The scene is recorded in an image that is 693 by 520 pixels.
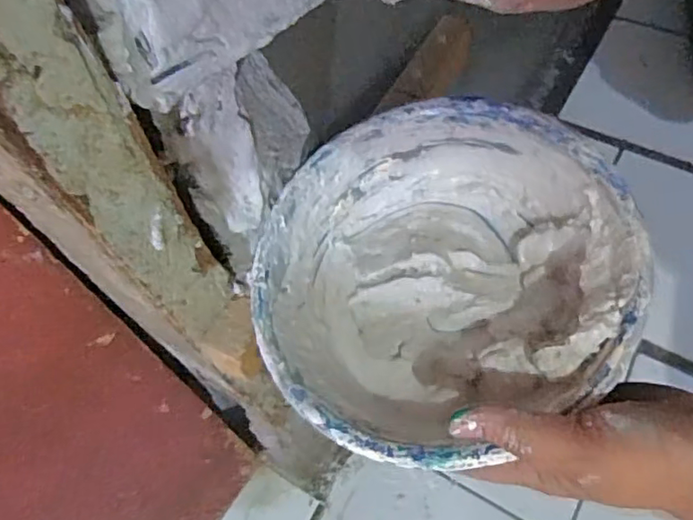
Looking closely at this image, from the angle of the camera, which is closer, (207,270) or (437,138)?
(207,270)

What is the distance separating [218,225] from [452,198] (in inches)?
5.85

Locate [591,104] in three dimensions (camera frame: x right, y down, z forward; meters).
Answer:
(0.426, -0.271, 0.997)

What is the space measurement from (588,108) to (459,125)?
30.42 inches

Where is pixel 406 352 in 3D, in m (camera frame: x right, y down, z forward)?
(0.035, 0.054, 0.333)

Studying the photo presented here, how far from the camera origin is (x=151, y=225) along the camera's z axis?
26.0 centimetres

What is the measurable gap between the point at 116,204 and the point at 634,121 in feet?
3.209

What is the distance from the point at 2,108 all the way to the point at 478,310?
25.4 cm

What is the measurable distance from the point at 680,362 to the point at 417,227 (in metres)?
0.664

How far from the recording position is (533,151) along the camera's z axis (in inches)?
12.50

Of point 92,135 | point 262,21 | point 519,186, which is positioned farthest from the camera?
point 519,186

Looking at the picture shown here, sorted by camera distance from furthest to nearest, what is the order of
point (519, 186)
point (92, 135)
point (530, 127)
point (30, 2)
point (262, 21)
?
point (519, 186) > point (530, 127) > point (262, 21) > point (92, 135) > point (30, 2)

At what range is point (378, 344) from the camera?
13.57 inches

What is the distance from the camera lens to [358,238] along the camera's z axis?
1.238 feet

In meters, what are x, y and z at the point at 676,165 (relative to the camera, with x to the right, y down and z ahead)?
(0.552, -0.158, 0.956)

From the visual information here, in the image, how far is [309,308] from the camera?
345 mm

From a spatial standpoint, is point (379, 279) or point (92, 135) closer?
point (92, 135)

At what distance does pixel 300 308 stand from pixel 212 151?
0.104 m

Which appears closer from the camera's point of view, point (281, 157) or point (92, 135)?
point (92, 135)

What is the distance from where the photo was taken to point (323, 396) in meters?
0.296

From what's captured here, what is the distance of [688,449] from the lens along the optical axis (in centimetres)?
21.9

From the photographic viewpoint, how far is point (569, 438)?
230 millimetres

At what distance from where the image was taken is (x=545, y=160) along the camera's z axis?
316mm
